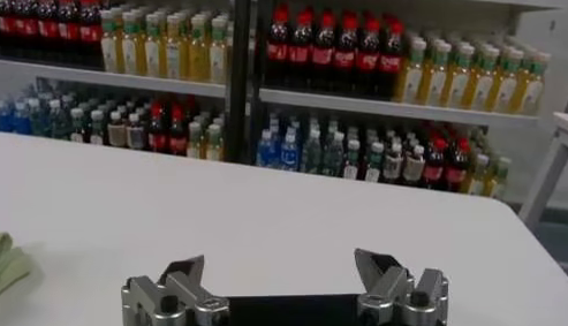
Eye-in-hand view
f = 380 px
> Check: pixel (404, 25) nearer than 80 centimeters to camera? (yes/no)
No.
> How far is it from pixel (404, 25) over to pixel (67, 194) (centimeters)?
134 centimeters.
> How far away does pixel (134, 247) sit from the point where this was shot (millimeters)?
370 millimeters.
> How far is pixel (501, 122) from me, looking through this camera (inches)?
48 inches.
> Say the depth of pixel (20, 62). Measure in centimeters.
126 centimeters.
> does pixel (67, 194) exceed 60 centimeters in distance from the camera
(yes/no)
No.
